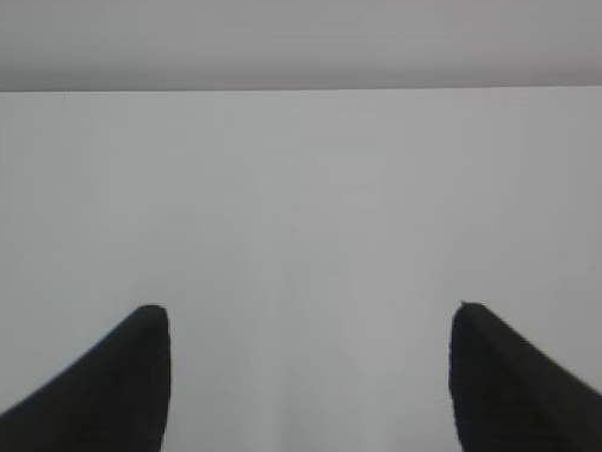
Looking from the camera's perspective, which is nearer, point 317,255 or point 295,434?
point 295,434

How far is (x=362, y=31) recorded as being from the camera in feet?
1.60

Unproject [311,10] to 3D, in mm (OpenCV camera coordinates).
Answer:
(9, -176, 471)

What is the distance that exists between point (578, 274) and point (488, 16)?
0.23m

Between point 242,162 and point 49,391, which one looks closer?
point 49,391

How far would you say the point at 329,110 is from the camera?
0.48 meters

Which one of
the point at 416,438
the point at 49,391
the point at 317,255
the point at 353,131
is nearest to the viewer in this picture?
the point at 49,391

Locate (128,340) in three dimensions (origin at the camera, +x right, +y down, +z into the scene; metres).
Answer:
(-0.029, 0.019, 0.102)

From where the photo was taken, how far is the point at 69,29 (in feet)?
1.59

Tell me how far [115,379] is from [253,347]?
25.9 cm

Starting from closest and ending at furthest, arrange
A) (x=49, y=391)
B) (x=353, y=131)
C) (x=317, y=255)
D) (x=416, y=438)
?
(x=49, y=391)
(x=416, y=438)
(x=317, y=255)
(x=353, y=131)

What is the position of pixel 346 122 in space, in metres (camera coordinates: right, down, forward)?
(0.037, -0.085, 0.474)

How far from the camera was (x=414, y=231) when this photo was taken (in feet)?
1.32

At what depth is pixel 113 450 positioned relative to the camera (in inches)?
3.61

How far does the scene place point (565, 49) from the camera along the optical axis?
508mm

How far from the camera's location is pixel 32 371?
33.8 cm

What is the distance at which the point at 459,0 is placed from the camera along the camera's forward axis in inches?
18.36

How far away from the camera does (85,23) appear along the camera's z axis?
48.1 centimetres

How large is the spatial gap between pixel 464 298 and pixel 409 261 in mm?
41

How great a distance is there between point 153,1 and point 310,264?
25.4cm

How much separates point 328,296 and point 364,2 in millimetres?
246

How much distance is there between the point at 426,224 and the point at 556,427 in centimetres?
33.4
